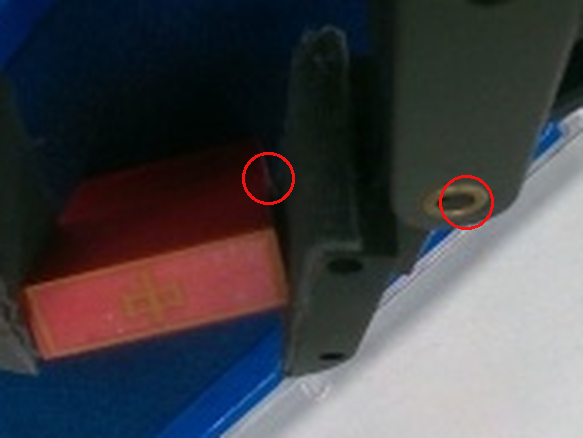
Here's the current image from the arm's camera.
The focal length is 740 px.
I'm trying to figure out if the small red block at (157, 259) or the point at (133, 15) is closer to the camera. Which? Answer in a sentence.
Between the small red block at (157, 259) and the point at (133, 15), the one that comes first in depth is the small red block at (157, 259).
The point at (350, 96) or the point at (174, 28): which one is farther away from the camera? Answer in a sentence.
Comparing the point at (174, 28) and the point at (350, 96), the more distant object is the point at (174, 28).
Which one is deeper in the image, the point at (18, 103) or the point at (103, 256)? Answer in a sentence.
Comparing how far the point at (103, 256) and the point at (18, 103) are from the camera, the farther is the point at (18, 103).
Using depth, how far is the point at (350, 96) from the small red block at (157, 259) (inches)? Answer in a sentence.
Measured point to point, the point at (350, 96) and the small red block at (157, 259) are 1.1 inches apart.
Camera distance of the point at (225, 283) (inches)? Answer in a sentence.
The point at (225, 283) appears at a camera distance of 3.3 inches.
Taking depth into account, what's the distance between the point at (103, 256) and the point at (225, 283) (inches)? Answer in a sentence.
Taking depth into account, the point at (103, 256) and the point at (225, 283) are 0.6 inches apart.
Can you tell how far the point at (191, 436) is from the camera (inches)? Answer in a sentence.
From the lens, the point at (191, 436) is about 5.5 inches away.
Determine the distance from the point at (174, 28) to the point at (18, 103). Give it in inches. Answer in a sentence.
The distance separating the point at (174, 28) and the point at (18, 103) is roughly 1.1 inches.
